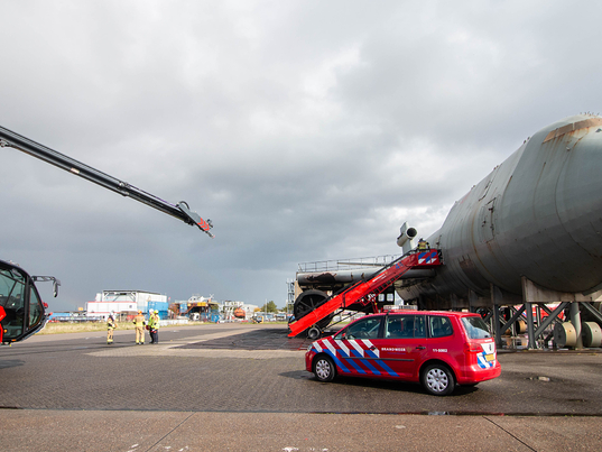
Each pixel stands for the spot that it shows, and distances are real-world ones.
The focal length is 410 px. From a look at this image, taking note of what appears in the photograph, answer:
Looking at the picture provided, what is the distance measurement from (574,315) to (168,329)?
37.0 meters

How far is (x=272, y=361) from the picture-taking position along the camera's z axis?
11956 mm

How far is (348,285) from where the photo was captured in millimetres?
25501

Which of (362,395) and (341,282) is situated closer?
(362,395)

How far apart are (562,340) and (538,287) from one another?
225 centimetres

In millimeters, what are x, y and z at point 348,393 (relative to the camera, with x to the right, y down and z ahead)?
(840, 3038, 7356)

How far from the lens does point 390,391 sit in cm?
751

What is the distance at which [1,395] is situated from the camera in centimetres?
697

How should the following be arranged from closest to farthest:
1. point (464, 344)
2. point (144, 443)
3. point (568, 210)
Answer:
point (144, 443), point (464, 344), point (568, 210)

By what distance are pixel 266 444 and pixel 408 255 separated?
57.3ft

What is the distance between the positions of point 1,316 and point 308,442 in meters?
8.79

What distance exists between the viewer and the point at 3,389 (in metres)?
7.51

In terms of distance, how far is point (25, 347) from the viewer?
18.0 meters

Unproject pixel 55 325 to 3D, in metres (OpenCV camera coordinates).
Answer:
(-23.30, 9.53, 37.25)

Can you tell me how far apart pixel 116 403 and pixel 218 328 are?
4000 cm

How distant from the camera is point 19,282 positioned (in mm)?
10290

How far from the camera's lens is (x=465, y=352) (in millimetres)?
6899

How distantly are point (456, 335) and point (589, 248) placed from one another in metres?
7.80

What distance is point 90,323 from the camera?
43.2m

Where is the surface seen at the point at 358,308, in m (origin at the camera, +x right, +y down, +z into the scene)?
(3.29, 4.91, 24.08)

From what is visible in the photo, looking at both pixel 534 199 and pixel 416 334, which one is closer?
pixel 416 334

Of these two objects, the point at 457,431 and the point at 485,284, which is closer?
the point at 457,431

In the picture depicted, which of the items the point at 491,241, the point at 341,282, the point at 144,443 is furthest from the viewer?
the point at 341,282
